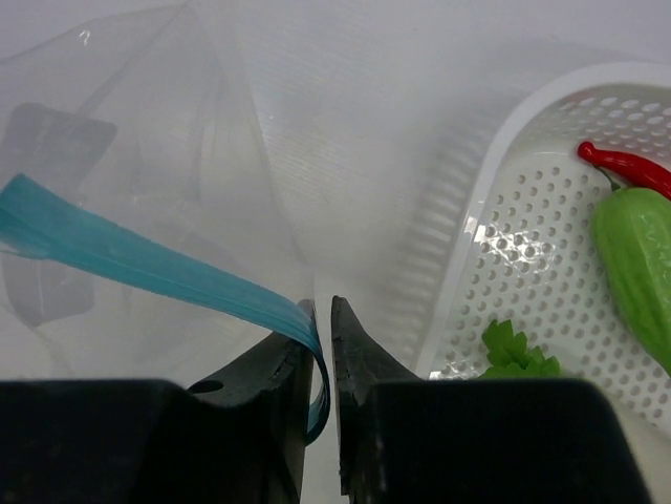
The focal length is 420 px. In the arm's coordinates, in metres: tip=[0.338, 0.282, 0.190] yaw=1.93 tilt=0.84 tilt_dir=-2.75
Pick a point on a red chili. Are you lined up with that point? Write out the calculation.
Red chili: pixel (634, 168)
Spot straight below the gripper: (340, 273)
Error right in the picture ≈ 0.196 m
Error up in the picture ≈ 0.070 m
Picture right, in the arm's axes = (cos(yaw), sin(yaw)) = (cos(1.93), sin(1.93)) = (-0.352, 0.936)
Picture up, in the arm's axes = (-sin(yaw), cos(yaw)) = (-0.936, -0.352)
Move = error right × picture right + error up × picture up = 0.196 × (-0.352, 0.936) + 0.070 × (-0.936, -0.352) = (-0.135, 0.159) m
Target = tip + move = (0.338, 0.282) + (-0.135, 0.159) = (0.203, 0.441) m
Length of the move = √((-0.135)² + 0.159²) = 0.209 m
Lined up (within 0.02 m)? 0.209 ≥ 0.02, so no
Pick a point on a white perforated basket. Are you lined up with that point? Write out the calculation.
White perforated basket: pixel (525, 267)
Spot straight below the gripper: (340, 273)
Error right in the picture ≈ 0.134 m
Error up in the picture ≈ 0.003 m
Picture right, in the arm's axes = (cos(yaw), sin(yaw)) = (cos(1.93), sin(1.93)) = (-0.352, 0.936)
Picture up, in the arm's axes = (-sin(yaw), cos(yaw)) = (-0.936, -0.352)
Move = error right × picture right + error up × picture up = 0.134 × (-0.352, 0.936) + 0.003 × (-0.936, -0.352) = (-0.050, 0.124) m
Target = tip + move = (0.338, 0.282) + (-0.050, 0.124) = (0.288, 0.406) m
Length of the move = √((-0.050)² + 0.124²) = 0.134 m
Lined up (within 0.02 m)? 0.134 ≥ 0.02, so no
